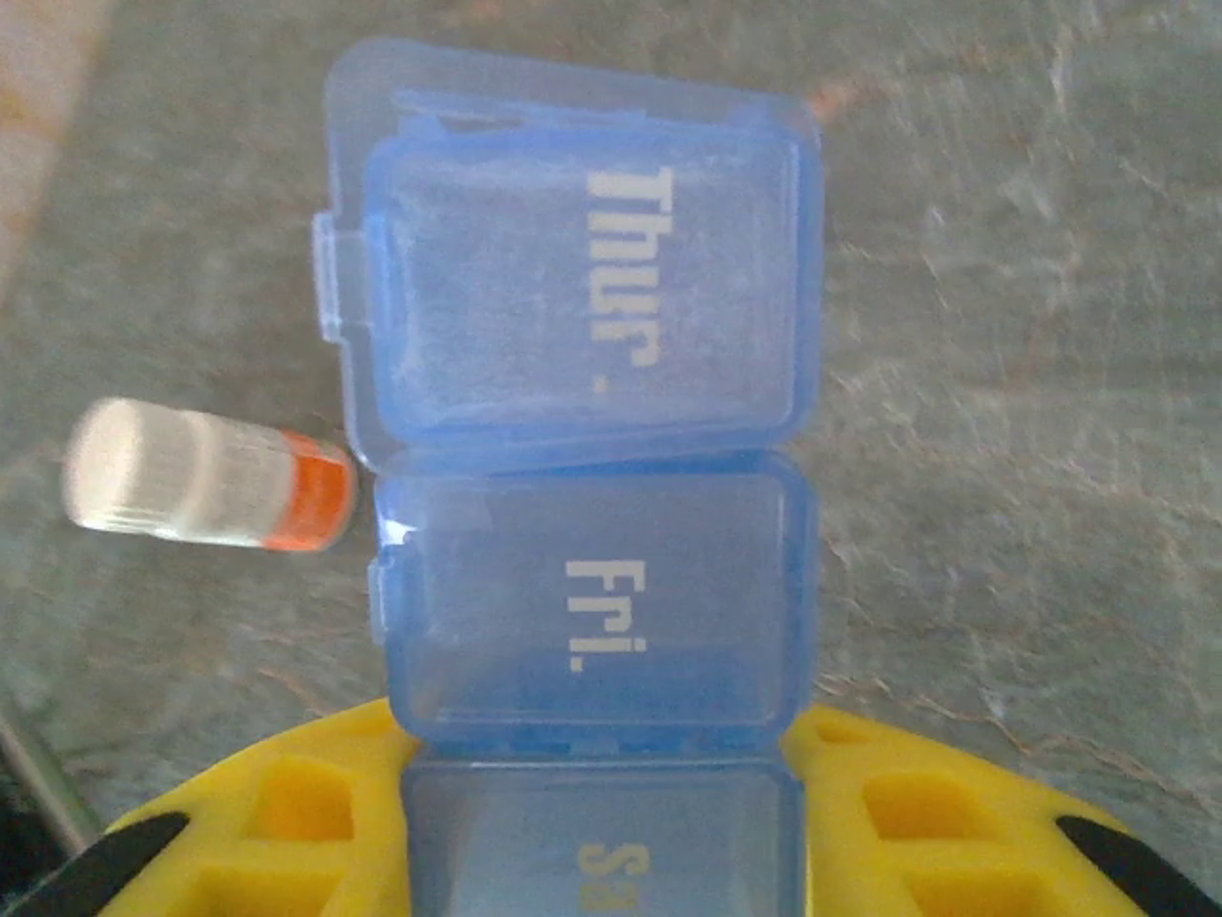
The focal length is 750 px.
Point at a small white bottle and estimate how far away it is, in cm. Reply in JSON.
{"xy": [149, 469], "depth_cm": 22.3}
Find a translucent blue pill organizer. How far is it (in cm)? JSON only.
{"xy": [569, 256], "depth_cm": 6.3}
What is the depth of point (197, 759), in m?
0.306
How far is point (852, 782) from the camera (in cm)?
6.8
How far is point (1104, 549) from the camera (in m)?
0.161
